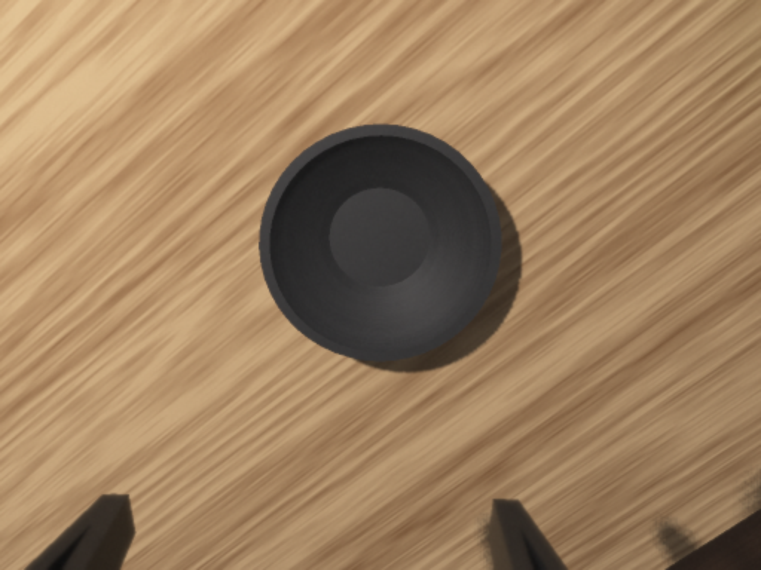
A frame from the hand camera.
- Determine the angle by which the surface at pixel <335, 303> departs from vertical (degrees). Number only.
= 49
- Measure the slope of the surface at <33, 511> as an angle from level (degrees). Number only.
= 0
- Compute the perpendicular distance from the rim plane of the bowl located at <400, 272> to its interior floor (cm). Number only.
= 2.4
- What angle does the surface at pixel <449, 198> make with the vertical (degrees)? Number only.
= 48
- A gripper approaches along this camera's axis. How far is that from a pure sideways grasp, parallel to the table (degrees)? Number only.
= 74
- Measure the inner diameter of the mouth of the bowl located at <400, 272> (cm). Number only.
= 9.8
